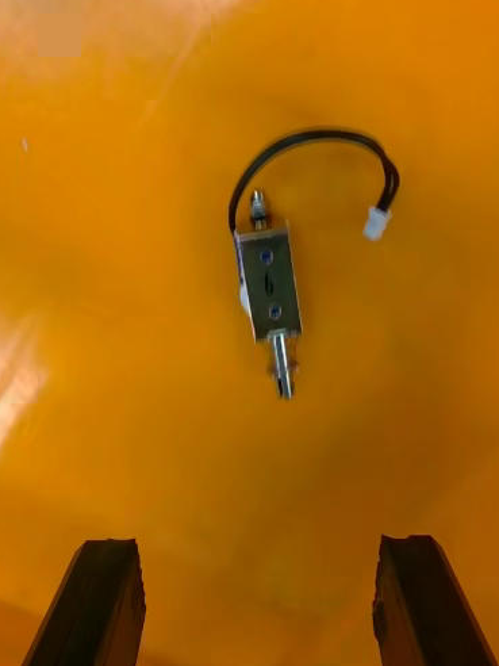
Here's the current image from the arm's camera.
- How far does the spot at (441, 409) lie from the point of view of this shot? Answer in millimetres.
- Looks like 176 millimetres.
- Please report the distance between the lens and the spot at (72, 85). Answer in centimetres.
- Maybe 13.1 centimetres.
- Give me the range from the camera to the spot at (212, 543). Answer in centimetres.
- The spot at (212, 543) sits about 19.9 centimetres away.
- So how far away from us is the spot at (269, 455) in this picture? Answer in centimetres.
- Its depth is about 18.3 centimetres.
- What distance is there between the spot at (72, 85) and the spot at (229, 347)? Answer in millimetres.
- roughly 84 millimetres
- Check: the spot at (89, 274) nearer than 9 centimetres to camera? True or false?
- false
